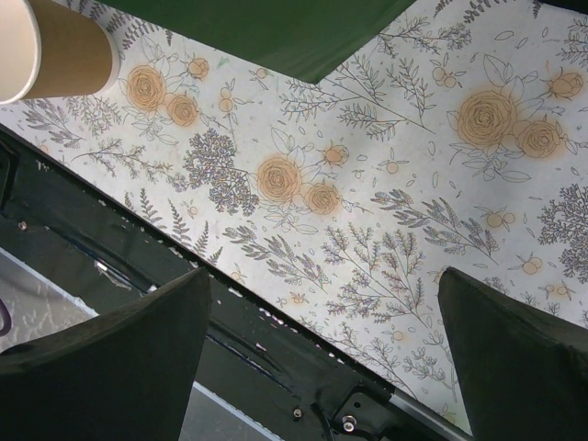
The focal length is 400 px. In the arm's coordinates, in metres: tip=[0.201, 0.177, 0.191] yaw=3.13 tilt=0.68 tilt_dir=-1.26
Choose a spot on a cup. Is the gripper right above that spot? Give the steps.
Cup: pixel (26, 50)
Going straight down, the gripper lands at: (384, 194)
Error right in the picture ≈ -0.235 m
Error up in the picture ≈ 0.109 m
Picture right, in the arm's axes = (cos(yaw), sin(yaw)) = (cos(3.13), sin(3.13)) = (-1.000, 0.012)
Picture up, in the arm's axes = (-sin(yaw), cos(yaw)) = (-0.012, -1.000)
Move = error right * picture right + error up * picture up = -0.235 * (-1.000, 0.012) + 0.109 * (-0.012, -1.000) = (0.234, -0.112) m
New position = tip + move = (0.201, 0.177) + (0.234, -0.112) = (0.435, 0.065) m
Distance to move = sqrt(0.234^2 + (-0.112)^2) = 0.259 m
Lined up (within 0.02 m)? 0.259 >= 0.02, so no
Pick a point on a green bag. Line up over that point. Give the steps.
Green bag: pixel (329, 25)
Going straight down, the gripper lands at: (384, 194)
Error right in the picture ≈ -0.021 m
Error up in the picture ≈ 0.110 m
Picture right, in the arm's axes = (cos(yaw), sin(yaw)) = (cos(3.13), sin(3.13)) = (-1.000, 0.012)
Picture up, in the arm's axes = (-sin(yaw), cos(yaw)) = (-0.012, -1.000)
Move = error right * picture right + error up * picture up = -0.021 * (-1.000, 0.012) + 0.110 * (-0.012, -1.000) = (0.020, -0.110) m
New position = tip + move = (0.201, 0.177) + (0.020, -0.110) = (0.221, 0.067) m
Distance to move = sqrt(0.020^2 + (-0.110)^2) = 0.112 m
Lined up to begin with (within 0.02 m)? 0.112 >= 0.02, so no
